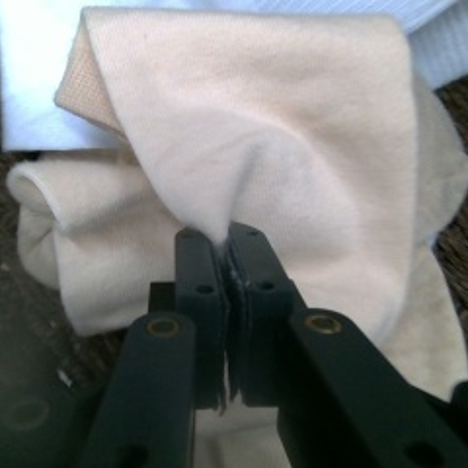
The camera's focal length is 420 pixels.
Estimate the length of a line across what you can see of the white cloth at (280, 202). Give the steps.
Real size ≈ 13.9 cm
Edges: (12, 193), (454, 209)
Size in the image = sqrt((454 - 12)^2 + (209 - 193)^2) = 442 px
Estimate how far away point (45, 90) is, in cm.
15.2
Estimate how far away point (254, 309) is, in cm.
7.9
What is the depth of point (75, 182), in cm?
11.8
